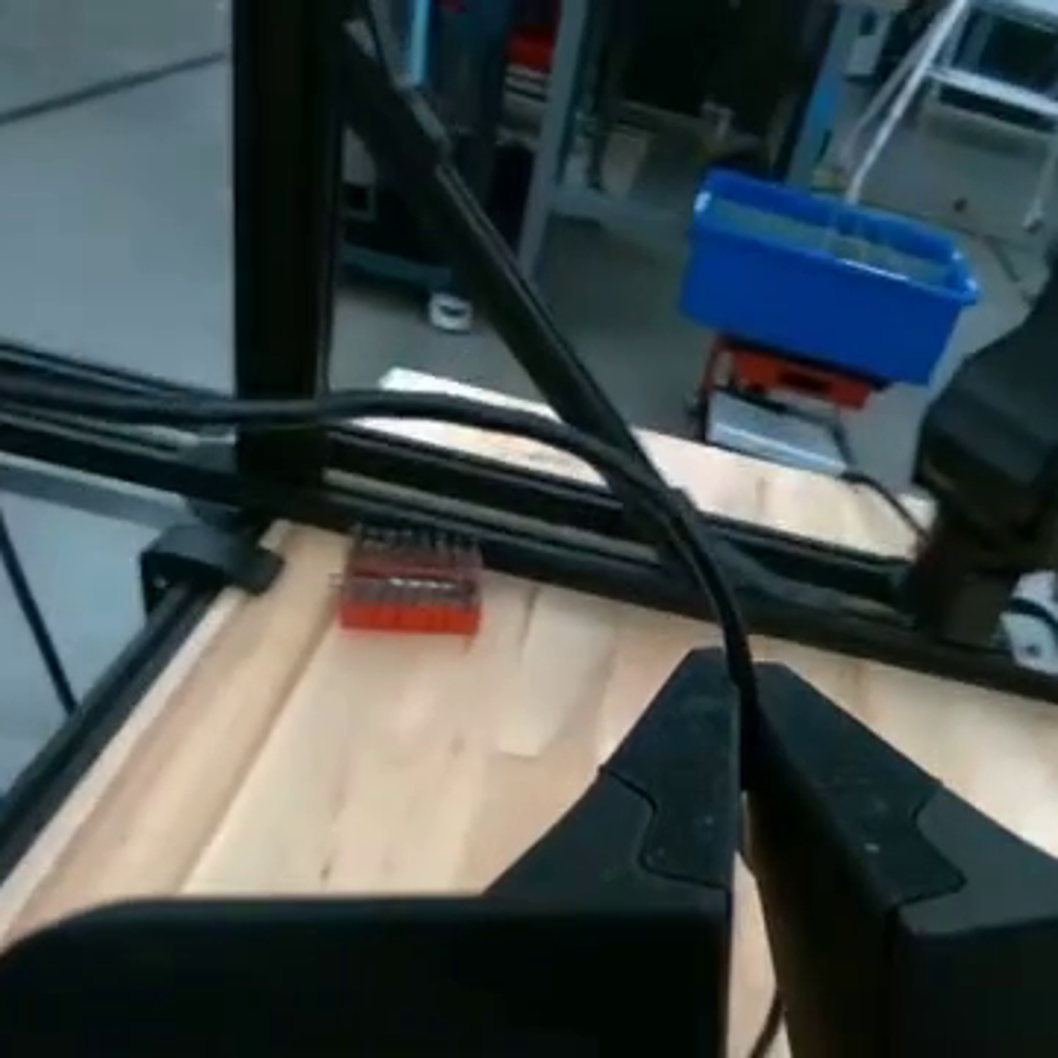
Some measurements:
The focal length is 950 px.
1. 3 cm: is the small red block wider than that?
A: Yes
B: No
A
